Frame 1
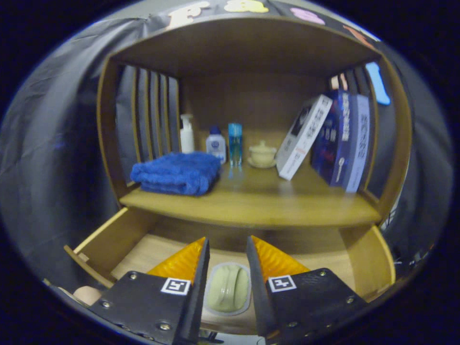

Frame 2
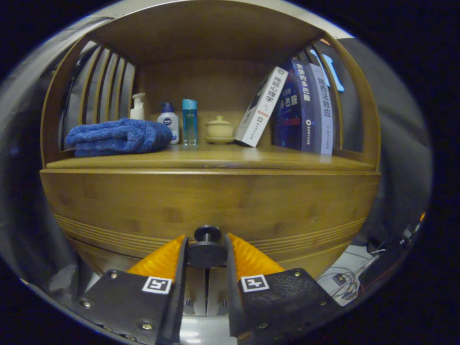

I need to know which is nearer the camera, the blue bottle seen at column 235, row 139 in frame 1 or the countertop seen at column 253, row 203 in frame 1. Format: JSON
{"answer": "countertop"}
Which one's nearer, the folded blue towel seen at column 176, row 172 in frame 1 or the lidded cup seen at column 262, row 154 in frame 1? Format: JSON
{"answer": "folded blue towel"}
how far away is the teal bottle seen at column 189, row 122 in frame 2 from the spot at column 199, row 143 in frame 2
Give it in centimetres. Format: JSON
{"answer_cm": 8.6}
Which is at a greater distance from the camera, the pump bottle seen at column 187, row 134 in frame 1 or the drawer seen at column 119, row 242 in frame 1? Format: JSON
{"answer": "pump bottle"}
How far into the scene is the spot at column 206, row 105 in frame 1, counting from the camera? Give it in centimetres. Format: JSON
{"answer_cm": 49.9}
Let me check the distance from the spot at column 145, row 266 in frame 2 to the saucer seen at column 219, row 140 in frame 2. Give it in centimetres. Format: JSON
{"answer_cm": 34.2}
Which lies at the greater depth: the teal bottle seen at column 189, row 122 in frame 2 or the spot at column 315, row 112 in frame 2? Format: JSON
{"answer": "teal bottle seen at column 189, row 122 in frame 2"}
